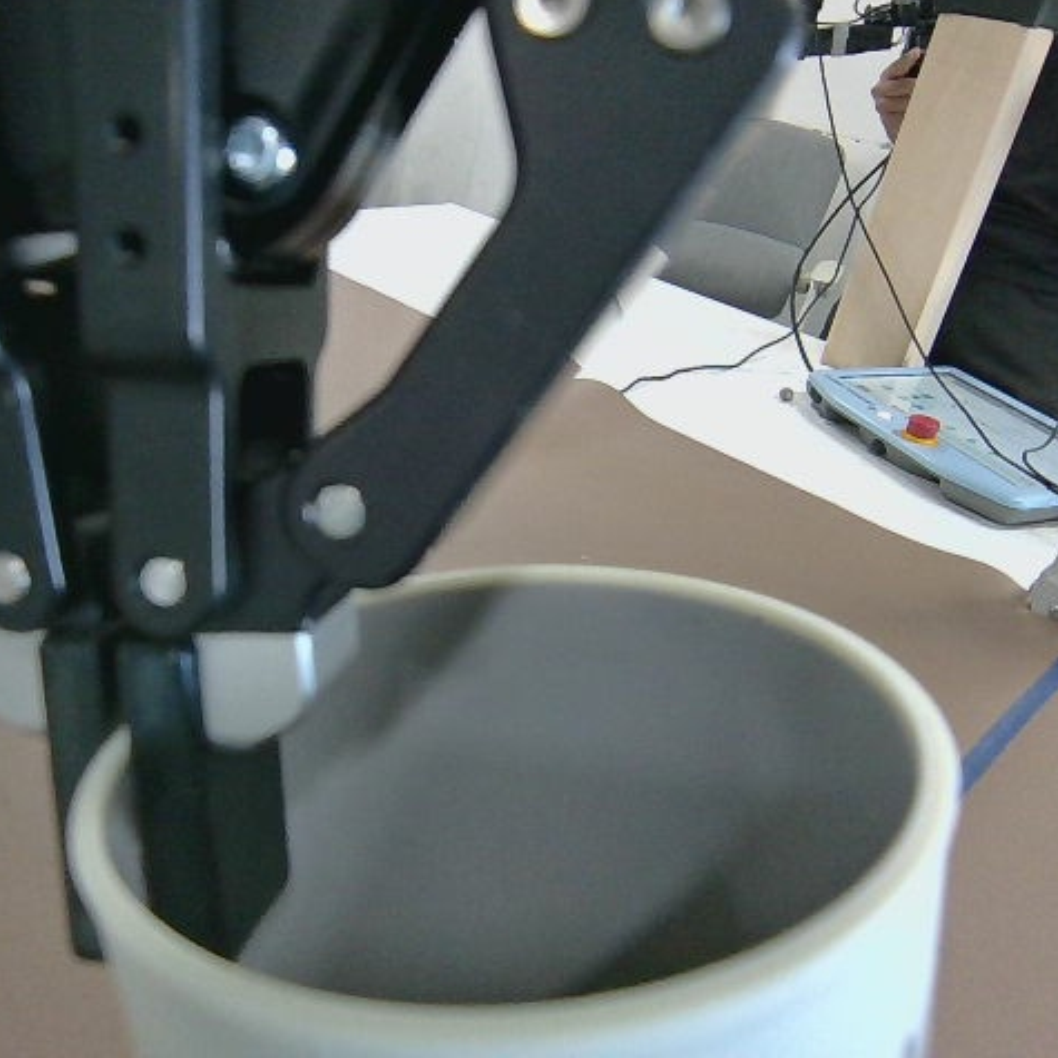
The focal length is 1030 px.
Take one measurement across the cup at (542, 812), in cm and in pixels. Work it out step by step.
Physical size: about 9.0 cm
Edge pixels: (72, 812), (956, 812)
Size in the image = 956 - 72 = 884 px
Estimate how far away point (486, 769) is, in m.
0.162
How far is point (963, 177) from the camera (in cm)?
110.7
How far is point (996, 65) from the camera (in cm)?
106.0
